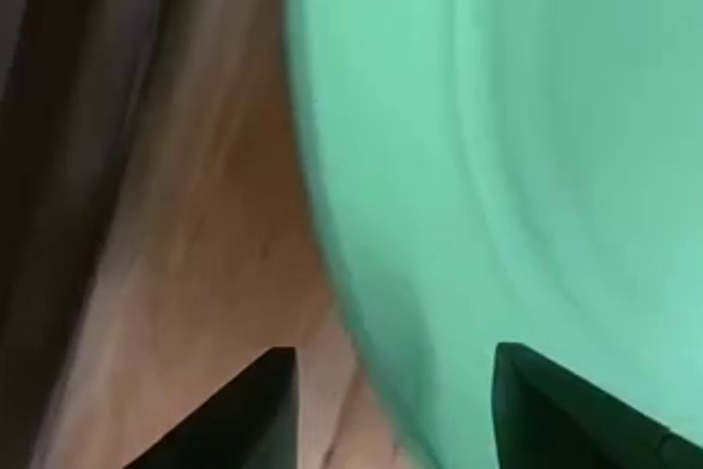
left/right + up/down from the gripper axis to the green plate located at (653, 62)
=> In the gripper's frame, pointing the fingers straight at the green plate located at (653, 62) calls for a shift of 51 mm to the right and 43 mm up.
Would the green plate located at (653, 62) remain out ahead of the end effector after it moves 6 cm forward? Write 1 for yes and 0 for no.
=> 0
